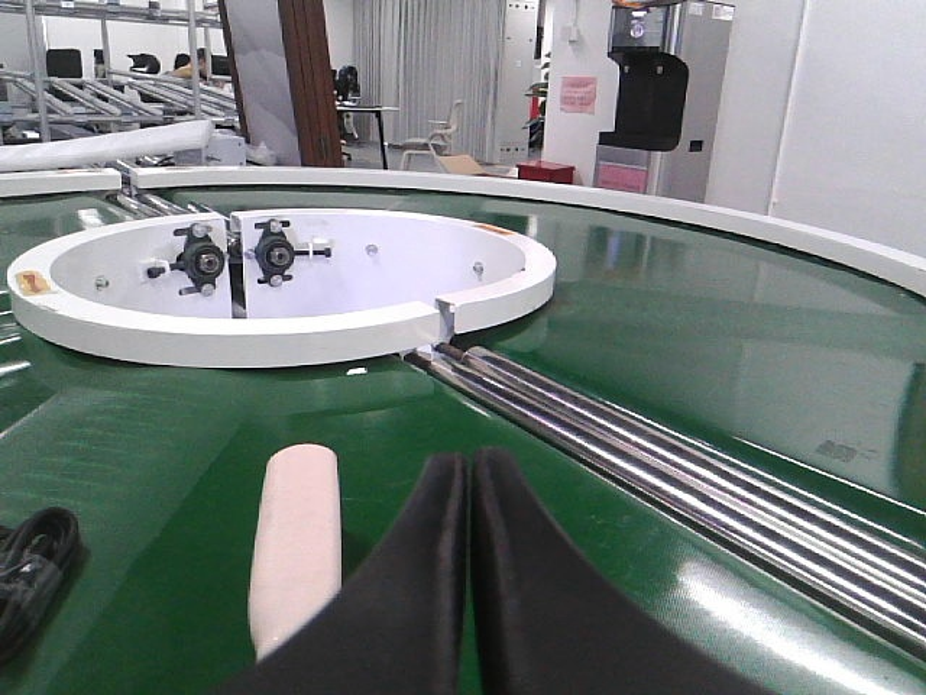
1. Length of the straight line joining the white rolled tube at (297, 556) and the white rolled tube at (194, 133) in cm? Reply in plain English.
Going straight from the white rolled tube at (297, 556) to the white rolled tube at (194, 133) covers 180.6 centimetres.
